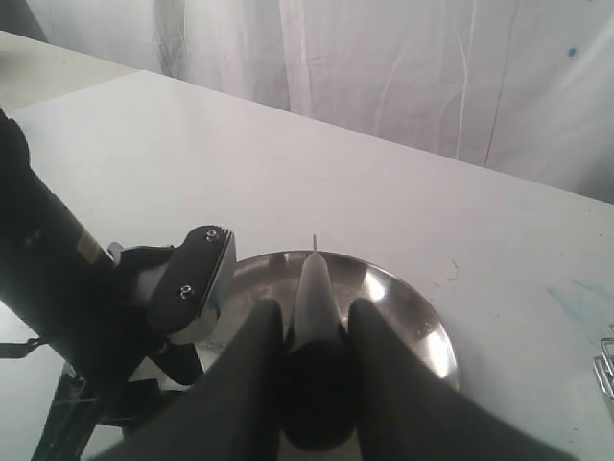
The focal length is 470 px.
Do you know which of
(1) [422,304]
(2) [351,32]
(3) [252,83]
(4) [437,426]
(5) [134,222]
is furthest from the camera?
(3) [252,83]

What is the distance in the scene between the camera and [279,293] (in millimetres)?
451

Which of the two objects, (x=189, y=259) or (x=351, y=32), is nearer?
(x=189, y=259)

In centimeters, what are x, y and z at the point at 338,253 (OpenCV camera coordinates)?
(3.5, 4.6, 51.1)

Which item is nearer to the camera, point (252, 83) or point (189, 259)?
point (189, 259)

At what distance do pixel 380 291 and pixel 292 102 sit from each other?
22.42 inches

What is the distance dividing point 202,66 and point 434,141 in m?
0.570

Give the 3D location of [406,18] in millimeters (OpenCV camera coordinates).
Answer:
(152, -290, 722)

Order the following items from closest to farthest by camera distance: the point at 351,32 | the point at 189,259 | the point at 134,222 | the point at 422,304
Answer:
the point at 189,259, the point at 422,304, the point at 134,222, the point at 351,32

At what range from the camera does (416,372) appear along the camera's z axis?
0.267 feet

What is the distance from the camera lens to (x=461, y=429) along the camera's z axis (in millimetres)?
66

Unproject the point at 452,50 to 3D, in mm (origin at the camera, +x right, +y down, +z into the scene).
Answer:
(213, -233, 694)

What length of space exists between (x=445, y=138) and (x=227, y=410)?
0.732m

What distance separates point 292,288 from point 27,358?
0.230 meters

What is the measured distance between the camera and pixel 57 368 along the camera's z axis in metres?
0.384

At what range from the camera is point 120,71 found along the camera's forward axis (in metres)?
1.136

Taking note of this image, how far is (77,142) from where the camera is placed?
0.719 meters

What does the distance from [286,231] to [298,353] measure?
44.2cm

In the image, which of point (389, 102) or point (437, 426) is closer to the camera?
point (437, 426)

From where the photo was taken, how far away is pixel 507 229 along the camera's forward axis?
0.551m

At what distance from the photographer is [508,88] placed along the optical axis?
663mm

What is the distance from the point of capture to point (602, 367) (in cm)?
38.9

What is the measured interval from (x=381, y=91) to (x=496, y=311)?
0.459 metres
